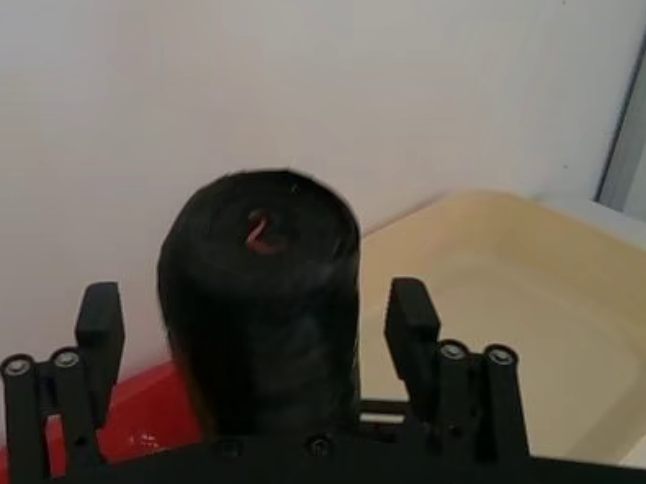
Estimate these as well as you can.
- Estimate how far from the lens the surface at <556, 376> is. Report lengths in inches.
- 22.2 inches
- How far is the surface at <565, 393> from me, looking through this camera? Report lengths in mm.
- 549 millimeters
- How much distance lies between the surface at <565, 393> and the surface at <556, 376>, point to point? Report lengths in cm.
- 1.9 centimeters
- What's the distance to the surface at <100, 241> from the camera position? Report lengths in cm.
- 39.1 centimeters
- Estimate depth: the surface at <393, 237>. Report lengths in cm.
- 60.1 centimeters
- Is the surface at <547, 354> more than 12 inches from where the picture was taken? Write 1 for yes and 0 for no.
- 1
